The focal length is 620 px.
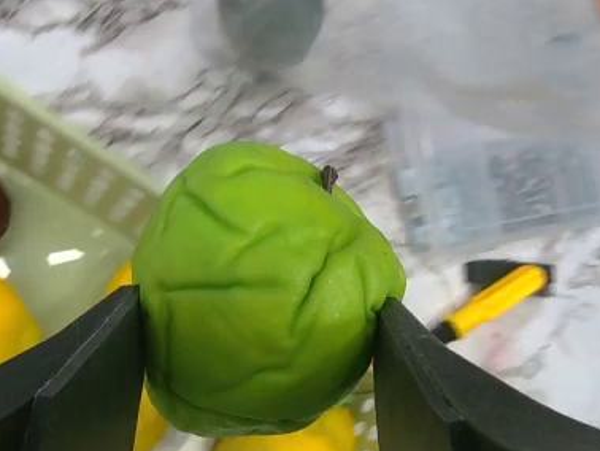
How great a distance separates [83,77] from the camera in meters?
0.35

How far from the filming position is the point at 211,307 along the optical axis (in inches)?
4.98

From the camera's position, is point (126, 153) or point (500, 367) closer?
point (126, 153)

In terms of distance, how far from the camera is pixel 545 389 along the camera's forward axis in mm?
449

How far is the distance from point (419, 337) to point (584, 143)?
17.73 inches

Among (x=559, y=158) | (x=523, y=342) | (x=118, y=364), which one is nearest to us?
(x=118, y=364)

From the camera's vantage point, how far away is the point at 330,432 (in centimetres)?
31.3

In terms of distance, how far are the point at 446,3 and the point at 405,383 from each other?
0.43 meters

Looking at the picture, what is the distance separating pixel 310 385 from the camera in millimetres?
131

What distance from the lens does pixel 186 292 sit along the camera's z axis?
0.13 metres

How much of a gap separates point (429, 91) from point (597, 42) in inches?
7.89

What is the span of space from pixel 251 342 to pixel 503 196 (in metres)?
0.37

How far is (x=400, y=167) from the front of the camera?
1.388 feet

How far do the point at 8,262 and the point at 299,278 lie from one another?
0.24 metres

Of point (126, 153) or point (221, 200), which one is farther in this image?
point (126, 153)

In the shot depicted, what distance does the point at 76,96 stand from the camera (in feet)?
1.13

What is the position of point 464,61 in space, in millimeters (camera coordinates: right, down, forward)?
(123, -123, 470)

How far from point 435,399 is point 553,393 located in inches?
16.23

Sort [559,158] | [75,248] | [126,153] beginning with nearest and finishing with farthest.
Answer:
[75,248]
[126,153]
[559,158]

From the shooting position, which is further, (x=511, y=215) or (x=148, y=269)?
(x=511, y=215)

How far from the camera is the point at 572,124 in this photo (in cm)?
50.0

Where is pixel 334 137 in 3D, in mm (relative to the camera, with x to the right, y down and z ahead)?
(22, -58, 410)

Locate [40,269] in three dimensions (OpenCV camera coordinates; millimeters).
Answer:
(-134, 23, 316)
